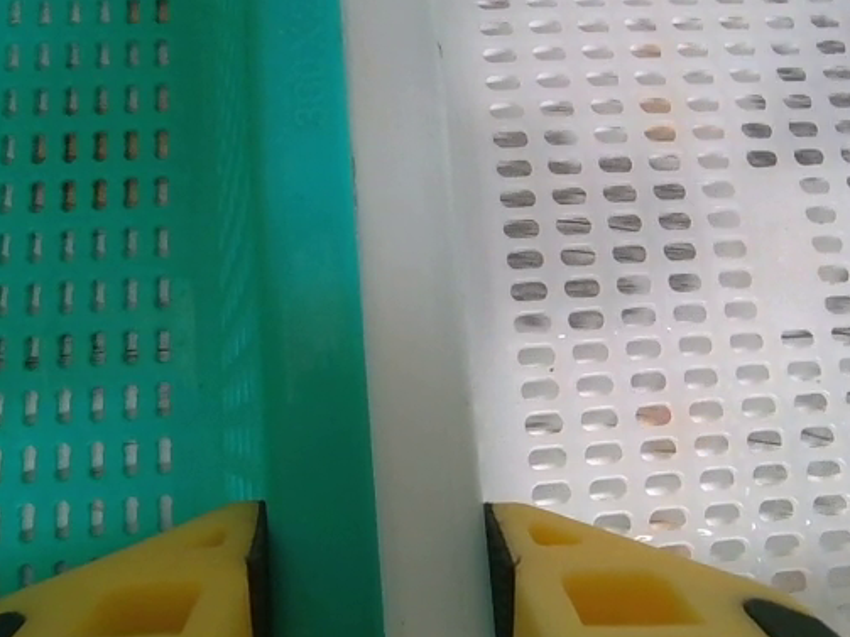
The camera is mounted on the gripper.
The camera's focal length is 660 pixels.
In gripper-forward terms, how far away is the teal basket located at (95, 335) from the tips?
91 millimeters.
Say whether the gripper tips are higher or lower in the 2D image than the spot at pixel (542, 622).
Higher.
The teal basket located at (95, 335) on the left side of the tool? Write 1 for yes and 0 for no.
1
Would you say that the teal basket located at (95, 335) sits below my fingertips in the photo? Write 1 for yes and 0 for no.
0.
